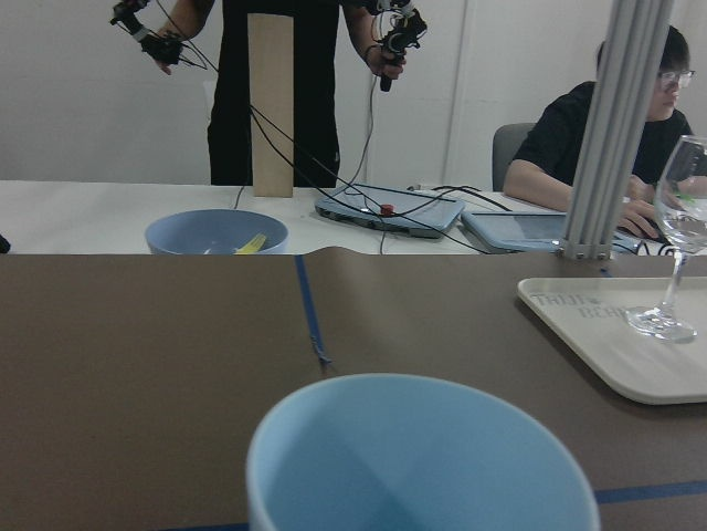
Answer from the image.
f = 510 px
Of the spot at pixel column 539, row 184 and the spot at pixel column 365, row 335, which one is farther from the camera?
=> The farther one is the spot at pixel column 539, row 184.
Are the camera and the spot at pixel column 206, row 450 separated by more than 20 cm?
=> Yes
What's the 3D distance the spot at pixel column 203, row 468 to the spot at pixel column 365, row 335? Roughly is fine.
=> ~20 cm
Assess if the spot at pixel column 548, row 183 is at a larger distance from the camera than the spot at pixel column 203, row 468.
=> Yes
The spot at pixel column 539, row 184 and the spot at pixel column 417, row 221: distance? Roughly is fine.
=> My estimate is 46 cm.
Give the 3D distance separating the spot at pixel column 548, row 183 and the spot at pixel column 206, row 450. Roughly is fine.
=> I get 118 cm.
